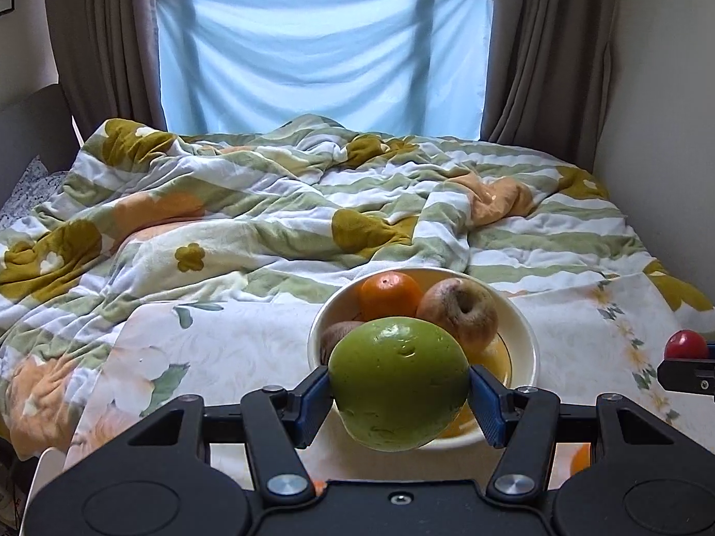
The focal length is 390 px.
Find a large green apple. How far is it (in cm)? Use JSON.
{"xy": [399, 378], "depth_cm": 12.2}
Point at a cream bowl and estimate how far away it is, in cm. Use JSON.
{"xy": [517, 334], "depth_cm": 34.3}
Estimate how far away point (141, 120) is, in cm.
112.2
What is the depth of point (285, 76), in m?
1.266
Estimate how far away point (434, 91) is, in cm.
136.4
